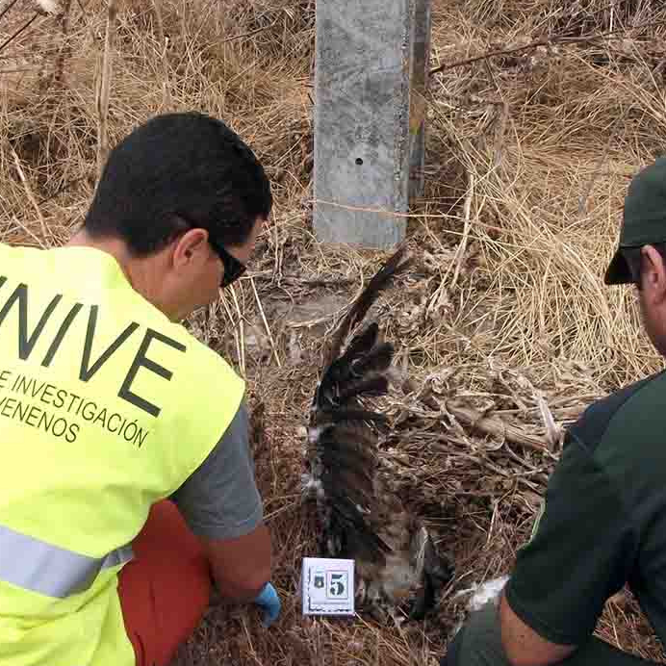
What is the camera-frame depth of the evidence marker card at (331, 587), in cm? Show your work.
Edges: (325, 557), (325, 617)
Real span parallel to the image plane ≈ 16.4 cm
Span in pixels = 617 - 557 = 60 px
Focal length ≈ 890 px
Distance from the camera = focal length · real span / span in pixels = 890 · 16.4 / 60 = 243.3 cm
